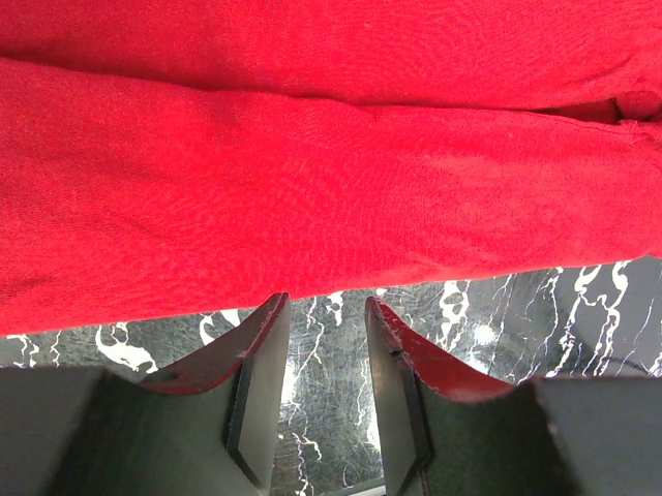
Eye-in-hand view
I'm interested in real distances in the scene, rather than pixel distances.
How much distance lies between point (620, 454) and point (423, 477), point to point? Approximately 1.8 inches
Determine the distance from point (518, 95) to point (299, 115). Approximately 5.1 inches
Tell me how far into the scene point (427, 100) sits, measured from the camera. Approximately 8.2 inches
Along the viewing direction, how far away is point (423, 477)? Approximately 2.7 inches
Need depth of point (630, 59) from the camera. Approximately 9.4 inches
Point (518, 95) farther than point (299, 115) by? Approximately 1.6 inches
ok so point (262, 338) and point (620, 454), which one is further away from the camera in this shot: Point (262, 338)
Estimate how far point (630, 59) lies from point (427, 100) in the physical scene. Approximately 5.4 inches
